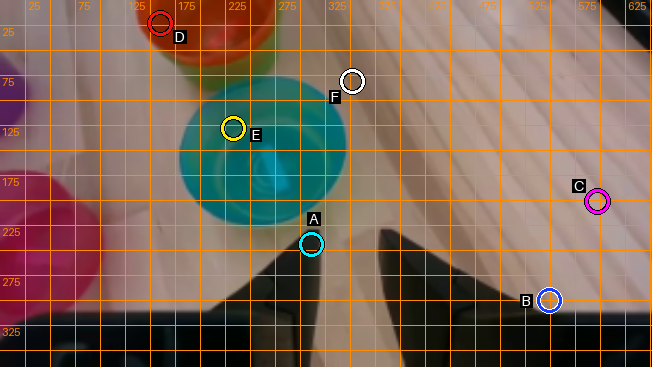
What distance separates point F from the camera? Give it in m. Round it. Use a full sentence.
Point F has a depth from the camera of 0.32 m.
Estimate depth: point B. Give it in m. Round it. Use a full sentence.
Relative to the camera, point B sits at a depth of 0.24 m.
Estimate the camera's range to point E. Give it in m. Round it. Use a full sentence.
Seen from the camera, point E lies at a depth of 0.28 m.
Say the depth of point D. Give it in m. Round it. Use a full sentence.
The camera sees point D at a depth of 0.30 m.
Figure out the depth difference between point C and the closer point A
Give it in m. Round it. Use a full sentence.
The difference in camera distance, point C minus point A, is 0.17 m.
